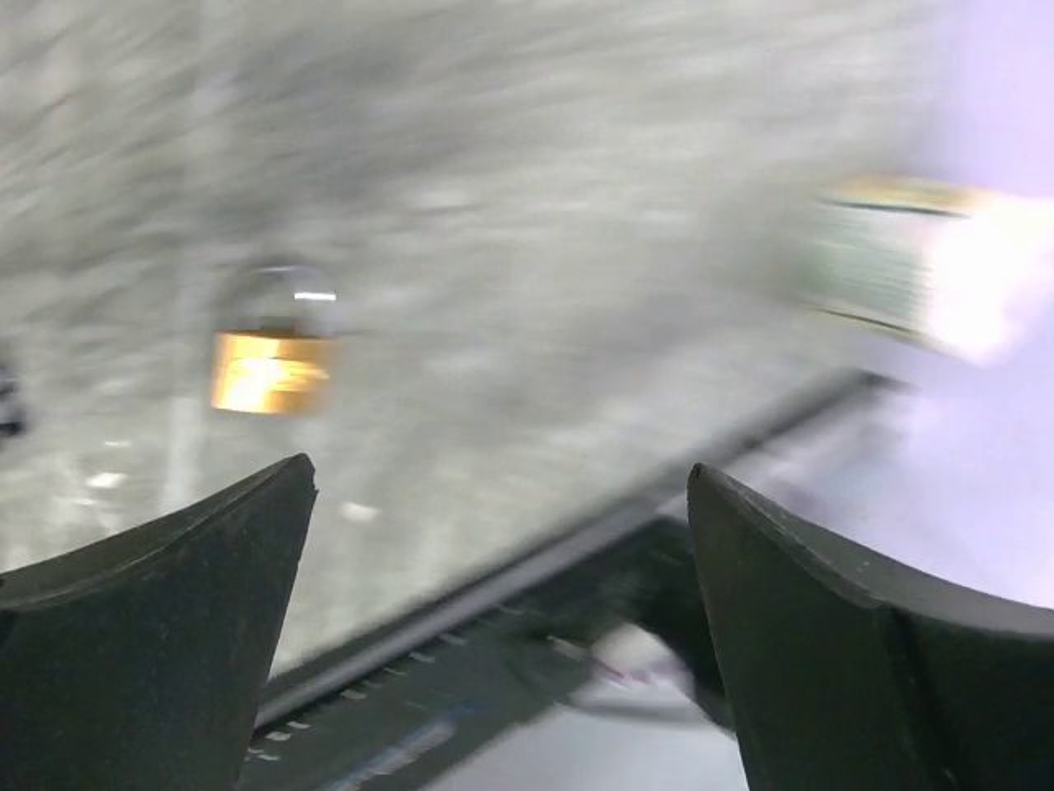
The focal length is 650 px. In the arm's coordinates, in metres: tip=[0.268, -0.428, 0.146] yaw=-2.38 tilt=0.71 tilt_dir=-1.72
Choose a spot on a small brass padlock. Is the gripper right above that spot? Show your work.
Small brass padlock: pixel (272, 358)
Going straight down, the gripper lands at: (310, 305)
Gap right in the image ~ -0.019 m
Gap up in the image ~ -0.016 m
Image right, in the arm's axes = (cos(yaw), sin(yaw)) = (cos(-2.38), sin(-2.38)) = (-0.724, -0.690)
Image up, in the arm's axes = (-sin(yaw), cos(yaw)) = (0.690, -0.724)
Move = gap right * image right + gap up * image up = -0.019 * (-0.724, -0.690) + (-0.016) * (0.690, -0.724) = (0.003, 0.025) m
Goal = tip + move = (0.268, -0.428) + (0.003, 0.025) = (0.271, -0.403) m
Length of the move = sqrt(0.003**2 + 0.025**2) = 0.025 m
Lined up (within 0.02 m)? 0.025 >= 0.02, so no
